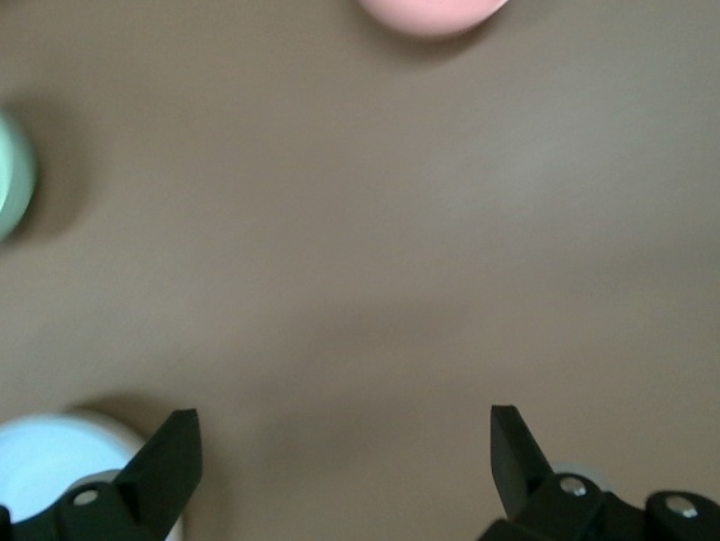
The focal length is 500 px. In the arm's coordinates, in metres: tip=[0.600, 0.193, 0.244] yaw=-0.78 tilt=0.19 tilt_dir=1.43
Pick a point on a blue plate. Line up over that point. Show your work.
Blue plate: pixel (33, 466)
Going straight down, the gripper lands at: (397, 319)
Offset right in the picture ≈ -0.290 m
Offset up in the picture ≈ -0.112 m
Picture right, in the arm's axes = (cos(yaw), sin(yaw)) = (cos(-0.78), sin(-0.78)) = (0.711, -0.703)
Picture up, in the arm's axes = (-sin(yaw), cos(yaw)) = (0.703, 0.711)
Move = offset right × picture right + offset up × picture up = -0.290 × (0.711, -0.703) + (-0.112) × (0.703, 0.711) = (-0.285, 0.124) m
Target = tip + move = (0.600, 0.193) + (-0.285, 0.124) = (0.315, 0.317) m
Length of the move = √((-0.285)² + 0.124²) = 0.311 m
Lined up before the move (within 0.02 m)? 0.311 ≥ 0.02, so no
